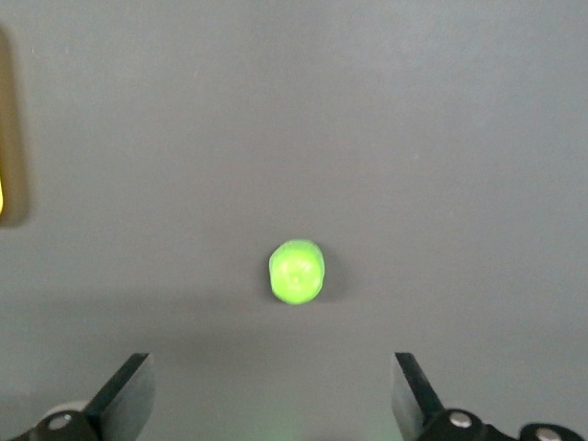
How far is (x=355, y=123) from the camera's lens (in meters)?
0.508

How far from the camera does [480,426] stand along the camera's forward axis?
0.332ft

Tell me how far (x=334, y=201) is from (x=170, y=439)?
428 millimetres

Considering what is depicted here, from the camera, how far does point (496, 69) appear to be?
1.613 ft

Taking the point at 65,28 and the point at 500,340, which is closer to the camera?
the point at 65,28

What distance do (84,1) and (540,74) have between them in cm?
56.3

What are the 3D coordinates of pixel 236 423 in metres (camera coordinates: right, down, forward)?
(-0.083, 0.297, 0.586)

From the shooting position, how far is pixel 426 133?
0.507 meters

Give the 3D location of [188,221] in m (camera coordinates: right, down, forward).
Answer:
(-0.139, 0.001, 0.536)

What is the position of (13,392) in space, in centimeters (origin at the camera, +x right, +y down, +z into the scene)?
(-41.6, 25.4, 58.8)

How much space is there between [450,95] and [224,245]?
343 mm

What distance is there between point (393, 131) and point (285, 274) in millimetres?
224

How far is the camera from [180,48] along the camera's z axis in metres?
0.498

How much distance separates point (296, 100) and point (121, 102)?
22.2 centimetres

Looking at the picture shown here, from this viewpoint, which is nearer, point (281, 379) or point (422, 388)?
point (422, 388)

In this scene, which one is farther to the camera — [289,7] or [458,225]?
[458,225]

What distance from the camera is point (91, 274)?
55.3 centimetres

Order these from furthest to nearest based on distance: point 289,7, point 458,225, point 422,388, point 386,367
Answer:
1. point 386,367
2. point 458,225
3. point 289,7
4. point 422,388

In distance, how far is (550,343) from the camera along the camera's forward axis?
21.68 inches

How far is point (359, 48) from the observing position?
0.492 m

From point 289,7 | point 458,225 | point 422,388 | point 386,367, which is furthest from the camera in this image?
point 386,367

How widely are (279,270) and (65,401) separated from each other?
397 millimetres

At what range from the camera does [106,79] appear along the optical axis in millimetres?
507
